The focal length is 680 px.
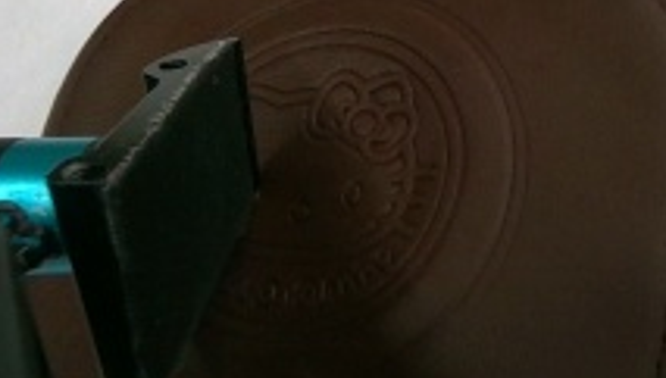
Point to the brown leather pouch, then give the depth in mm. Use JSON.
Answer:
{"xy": [411, 213], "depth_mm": 92}

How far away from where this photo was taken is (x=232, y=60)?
9.6 centimetres

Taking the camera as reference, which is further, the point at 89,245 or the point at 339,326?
the point at 339,326

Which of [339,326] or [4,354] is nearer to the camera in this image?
[4,354]

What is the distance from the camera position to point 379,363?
9.0 cm

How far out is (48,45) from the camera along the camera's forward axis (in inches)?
6.67

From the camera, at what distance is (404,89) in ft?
0.322

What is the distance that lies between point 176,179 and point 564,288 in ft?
0.157

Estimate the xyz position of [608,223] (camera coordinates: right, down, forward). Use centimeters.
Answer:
(3.4, 0.4, 8.1)

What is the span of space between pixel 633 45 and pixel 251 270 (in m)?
0.062

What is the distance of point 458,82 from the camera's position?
0.311 feet

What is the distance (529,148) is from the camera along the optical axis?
87mm

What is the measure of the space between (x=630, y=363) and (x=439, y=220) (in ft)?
0.098

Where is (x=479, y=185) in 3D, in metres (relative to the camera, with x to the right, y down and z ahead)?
(0.020, 0.000, 0.089)

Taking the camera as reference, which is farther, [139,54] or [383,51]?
[139,54]

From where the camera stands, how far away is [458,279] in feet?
0.287

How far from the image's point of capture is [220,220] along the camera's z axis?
3.69 inches
